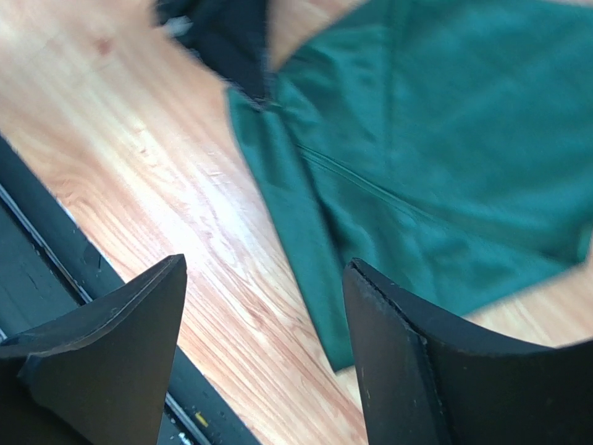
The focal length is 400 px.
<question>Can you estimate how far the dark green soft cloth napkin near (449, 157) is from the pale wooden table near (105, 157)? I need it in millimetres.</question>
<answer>264</answer>
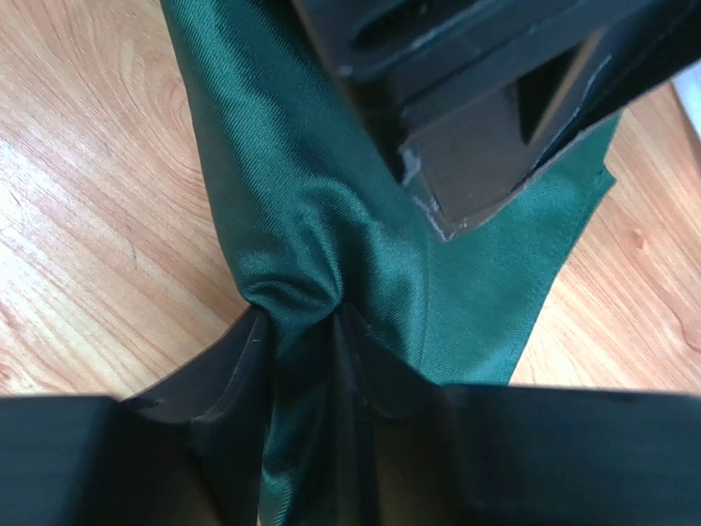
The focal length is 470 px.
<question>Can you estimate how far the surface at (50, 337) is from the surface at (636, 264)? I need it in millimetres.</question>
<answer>233</answer>
